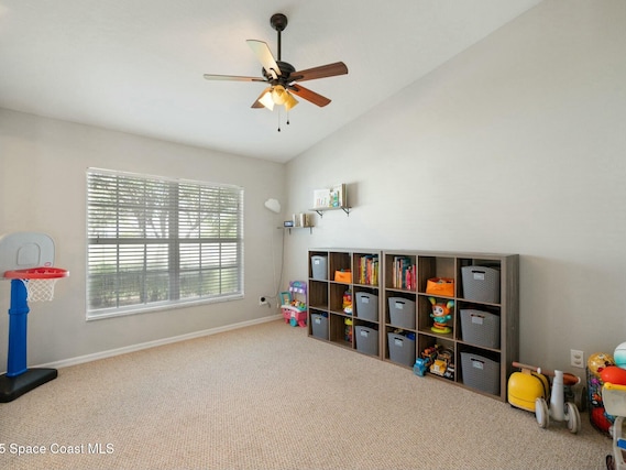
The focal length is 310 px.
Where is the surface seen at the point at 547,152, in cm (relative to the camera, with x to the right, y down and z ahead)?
(194, -68, 253)

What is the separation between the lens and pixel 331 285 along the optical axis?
12.5ft

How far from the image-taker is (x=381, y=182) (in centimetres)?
368

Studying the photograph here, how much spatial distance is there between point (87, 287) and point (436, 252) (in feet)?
11.7

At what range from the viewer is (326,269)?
3.87 m

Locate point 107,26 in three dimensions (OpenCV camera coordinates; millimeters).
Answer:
(-1431, -1449, 2172)

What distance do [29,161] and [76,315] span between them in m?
1.56

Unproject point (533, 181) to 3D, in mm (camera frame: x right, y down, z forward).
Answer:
(1879, -460, 2610)

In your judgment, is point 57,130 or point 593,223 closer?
point 593,223

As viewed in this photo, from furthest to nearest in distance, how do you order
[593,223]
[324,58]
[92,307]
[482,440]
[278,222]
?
[278,222]
[92,307]
[324,58]
[593,223]
[482,440]

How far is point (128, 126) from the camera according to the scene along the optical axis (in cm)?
337

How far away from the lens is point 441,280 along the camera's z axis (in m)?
3.00

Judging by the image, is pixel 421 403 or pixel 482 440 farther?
pixel 421 403

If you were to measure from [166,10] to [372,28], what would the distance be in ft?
5.11

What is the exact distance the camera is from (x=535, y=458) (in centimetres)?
179

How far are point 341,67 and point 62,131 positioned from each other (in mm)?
2913

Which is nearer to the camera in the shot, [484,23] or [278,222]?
[484,23]

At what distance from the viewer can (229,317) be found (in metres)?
4.35

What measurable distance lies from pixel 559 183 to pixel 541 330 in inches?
48.6

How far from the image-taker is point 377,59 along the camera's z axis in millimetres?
2925

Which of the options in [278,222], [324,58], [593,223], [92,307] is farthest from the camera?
[278,222]

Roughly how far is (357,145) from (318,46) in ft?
4.82

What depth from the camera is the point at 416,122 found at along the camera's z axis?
132 inches
